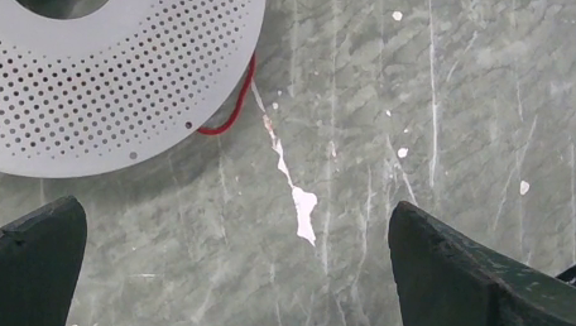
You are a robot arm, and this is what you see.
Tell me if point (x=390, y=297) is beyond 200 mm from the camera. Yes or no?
yes
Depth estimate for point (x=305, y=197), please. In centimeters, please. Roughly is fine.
35 cm
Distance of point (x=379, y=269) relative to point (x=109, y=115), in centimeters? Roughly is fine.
21 cm
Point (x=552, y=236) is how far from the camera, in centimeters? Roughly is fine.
42 cm
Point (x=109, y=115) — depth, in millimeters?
246 mm
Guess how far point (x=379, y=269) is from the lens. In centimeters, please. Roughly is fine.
37 cm
